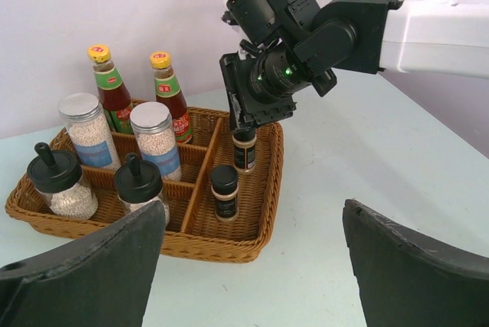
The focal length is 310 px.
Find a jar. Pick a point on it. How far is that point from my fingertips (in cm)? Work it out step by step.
Where the fingertips would meet: at (253, 207), depth: about 14.9 cm
Jar: at (81, 110), depth: about 44.4 cm
Ahead = object depth - fingertip depth = 44.4 - 14.9 = 29.5 cm
Right of the fingertips: about -25.6 cm
Down from the fingertips: about -10.7 cm
Total distance = sqrt(ahead^2 + right^2 + down^2) = sqrt(29.5^2 + (-25.6)^2 + (-10.7)^2) = 40.5 cm
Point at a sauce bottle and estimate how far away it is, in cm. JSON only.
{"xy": [114, 96], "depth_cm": 52.9}
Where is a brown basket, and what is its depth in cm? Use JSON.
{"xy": [202, 239], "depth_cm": 42.3}
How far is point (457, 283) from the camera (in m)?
0.066
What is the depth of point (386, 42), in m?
0.250
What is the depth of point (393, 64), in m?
0.257
